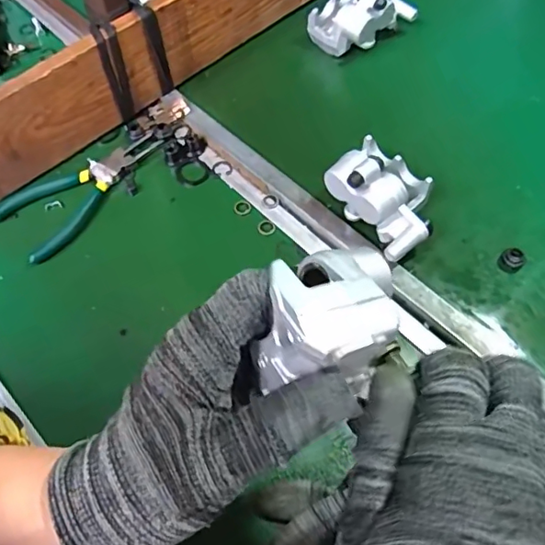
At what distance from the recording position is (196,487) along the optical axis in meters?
0.193

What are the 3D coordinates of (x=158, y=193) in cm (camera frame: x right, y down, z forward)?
(-10.6, -7.3, 49.6)

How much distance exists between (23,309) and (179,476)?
322mm

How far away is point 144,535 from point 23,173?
0.375m

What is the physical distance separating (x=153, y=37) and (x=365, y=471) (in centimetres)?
43.8

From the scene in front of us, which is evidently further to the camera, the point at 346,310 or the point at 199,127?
the point at 199,127

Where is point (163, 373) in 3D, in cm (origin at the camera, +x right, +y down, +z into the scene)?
(-4.1, 3.8, 20.2)

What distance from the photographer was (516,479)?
192 mm

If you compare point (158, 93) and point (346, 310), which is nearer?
point (346, 310)

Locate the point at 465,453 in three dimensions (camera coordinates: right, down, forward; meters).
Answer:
(0.068, 0.063, 0.193)

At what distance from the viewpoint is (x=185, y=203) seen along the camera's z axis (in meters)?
0.496

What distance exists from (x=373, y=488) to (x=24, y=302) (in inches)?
14.06

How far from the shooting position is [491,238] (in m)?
0.472

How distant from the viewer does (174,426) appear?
0.200 meters

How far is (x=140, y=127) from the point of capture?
52.8 cm

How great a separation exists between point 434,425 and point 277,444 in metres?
0.059

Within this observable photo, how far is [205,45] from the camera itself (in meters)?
0.548

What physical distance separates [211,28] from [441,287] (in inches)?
13.45

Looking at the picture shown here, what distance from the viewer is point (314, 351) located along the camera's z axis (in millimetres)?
198

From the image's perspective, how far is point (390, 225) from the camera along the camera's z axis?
0.442 meters

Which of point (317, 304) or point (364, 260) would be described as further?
point (364, 260)

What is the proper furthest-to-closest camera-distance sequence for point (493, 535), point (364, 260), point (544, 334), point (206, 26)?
point (206, 26)
point (544, 334)
point (364, 260)
point (493, 535)

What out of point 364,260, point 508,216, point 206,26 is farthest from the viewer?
point 206,26
